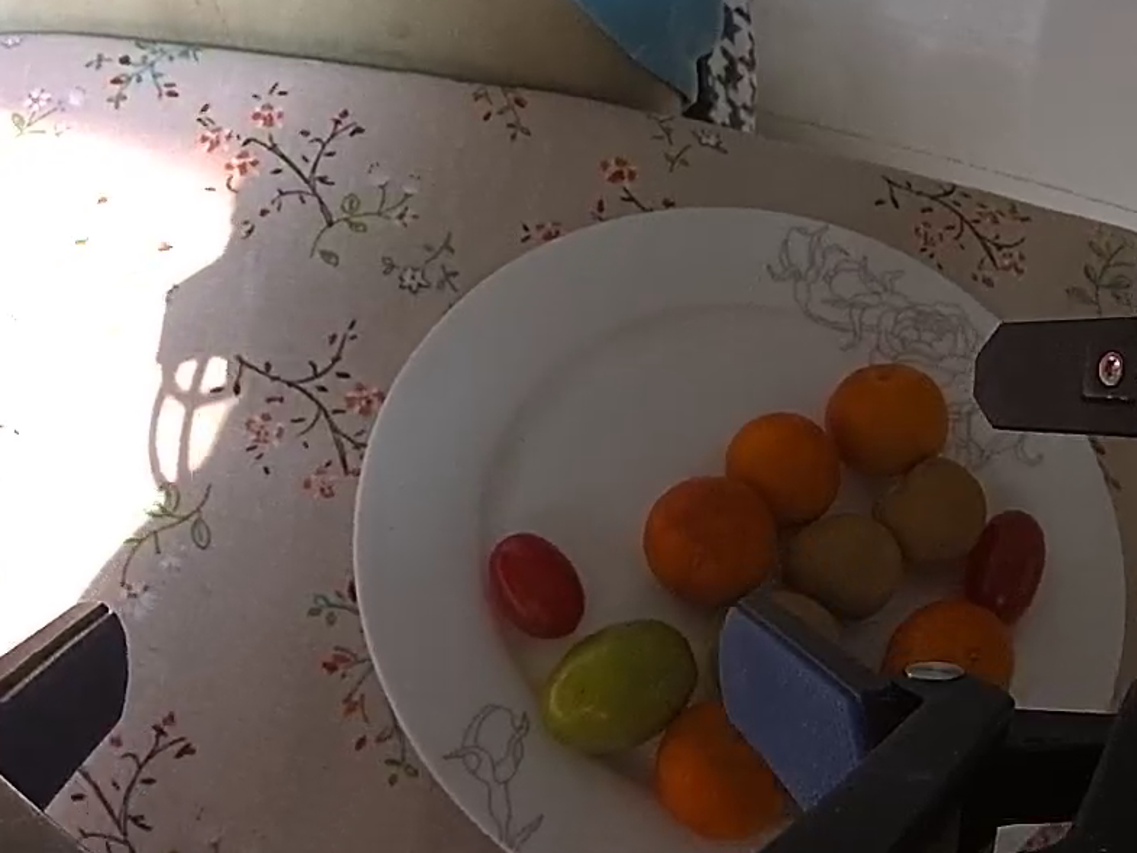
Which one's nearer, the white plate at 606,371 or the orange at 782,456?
the orange

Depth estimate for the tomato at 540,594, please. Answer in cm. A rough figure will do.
~25 cm

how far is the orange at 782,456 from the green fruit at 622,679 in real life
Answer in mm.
~69 mm

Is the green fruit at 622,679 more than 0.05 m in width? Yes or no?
no

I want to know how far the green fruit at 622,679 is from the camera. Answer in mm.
~227 mm

